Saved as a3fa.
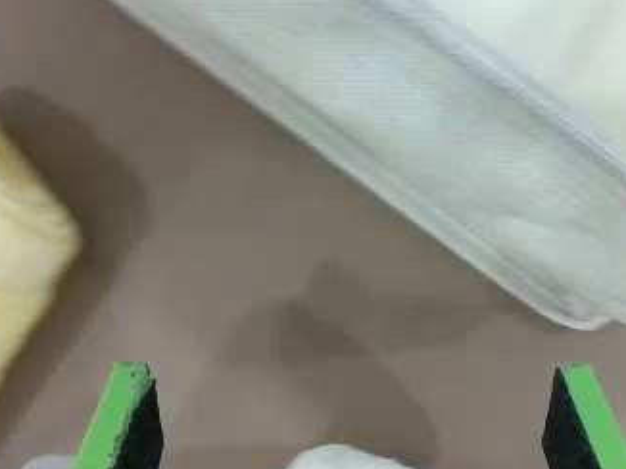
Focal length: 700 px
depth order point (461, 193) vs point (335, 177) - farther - point (335, 177)
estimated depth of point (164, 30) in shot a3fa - 255 millimeters
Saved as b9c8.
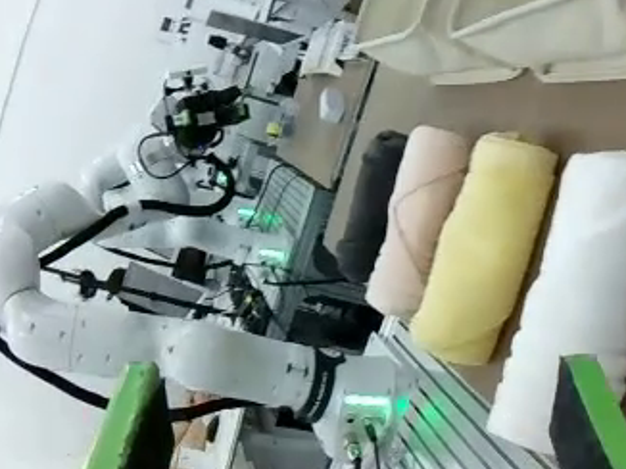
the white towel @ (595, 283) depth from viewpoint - 427 millimeters
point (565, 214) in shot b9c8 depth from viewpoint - 457 millimeters
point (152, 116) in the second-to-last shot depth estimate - 258 millimeters
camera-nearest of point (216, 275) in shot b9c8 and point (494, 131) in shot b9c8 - point (494, 131) in shot b9c8
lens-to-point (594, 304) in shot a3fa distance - 227 millimeters
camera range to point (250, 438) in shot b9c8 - 2398 millimeters
